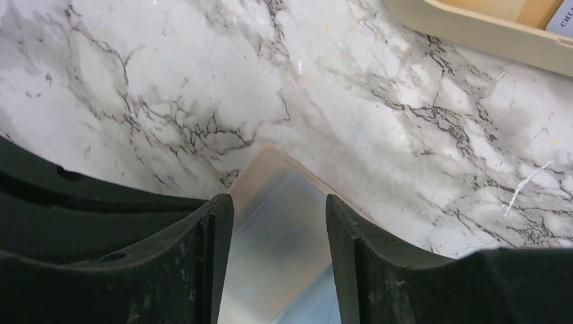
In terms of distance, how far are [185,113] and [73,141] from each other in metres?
0.085

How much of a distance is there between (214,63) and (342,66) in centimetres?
7.7

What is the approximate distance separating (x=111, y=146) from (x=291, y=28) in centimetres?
14.1

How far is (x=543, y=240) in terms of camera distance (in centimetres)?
17.1

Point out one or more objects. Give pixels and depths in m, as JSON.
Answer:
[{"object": "pale blue card", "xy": [284, 250], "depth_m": 0.182}]

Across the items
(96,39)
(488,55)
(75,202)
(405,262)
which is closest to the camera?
(405,262)

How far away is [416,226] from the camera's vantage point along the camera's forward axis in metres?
0.179

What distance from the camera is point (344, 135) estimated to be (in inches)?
6.89

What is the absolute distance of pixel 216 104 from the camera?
0.596 ft

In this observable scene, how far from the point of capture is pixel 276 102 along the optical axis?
177 mm

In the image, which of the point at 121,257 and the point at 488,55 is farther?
the point at 488,55

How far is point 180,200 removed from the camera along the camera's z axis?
14.5 cm

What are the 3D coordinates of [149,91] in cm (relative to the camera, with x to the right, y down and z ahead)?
(-8.8, -4.6, 18.6)

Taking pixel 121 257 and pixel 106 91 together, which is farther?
pixel 106 91

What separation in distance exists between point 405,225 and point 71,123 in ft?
0.752

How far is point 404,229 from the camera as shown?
0.180m

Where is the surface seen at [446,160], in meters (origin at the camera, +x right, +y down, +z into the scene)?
(0.092, -0.002, 0.170)

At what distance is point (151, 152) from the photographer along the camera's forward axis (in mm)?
192
